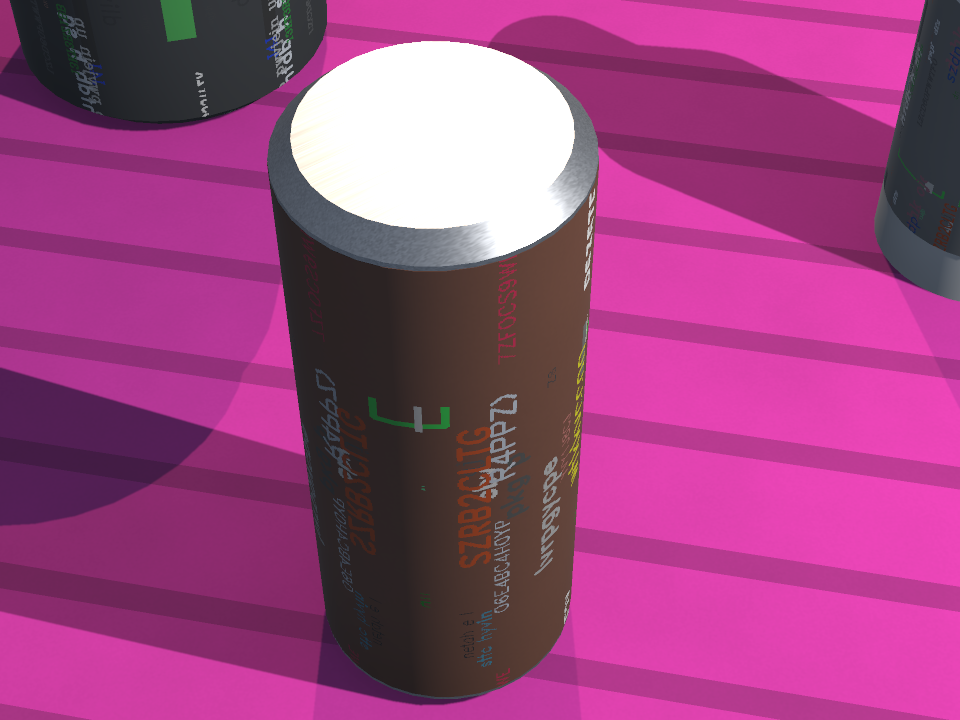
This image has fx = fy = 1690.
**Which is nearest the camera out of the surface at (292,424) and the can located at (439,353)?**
can located at (439,353)

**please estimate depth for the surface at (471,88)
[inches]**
10.8

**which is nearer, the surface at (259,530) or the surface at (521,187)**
surface at (521,187)

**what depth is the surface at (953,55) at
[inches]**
15.1

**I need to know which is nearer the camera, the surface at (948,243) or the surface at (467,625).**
surface at (467,625)

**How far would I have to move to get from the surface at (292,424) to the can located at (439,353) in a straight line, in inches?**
5.5

